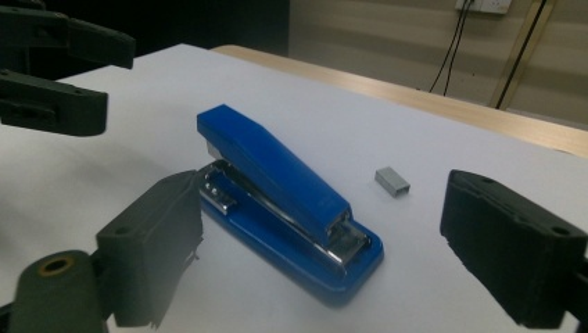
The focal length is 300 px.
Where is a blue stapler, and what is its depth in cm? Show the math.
Pixel: (268, 197)
Endpoints: (208, 146), (363, 281)
Size in pixels = √((363 - 208)² + (281 - 146)²) = 206 px
True size ≈ 12.9 cm
Distance from the camera = focal length × true size / size in pixels = 300 × 12.9 / 206 = 18.8 cm
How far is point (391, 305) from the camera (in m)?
0.15
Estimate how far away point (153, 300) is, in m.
0.07
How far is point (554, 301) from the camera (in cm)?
6.1
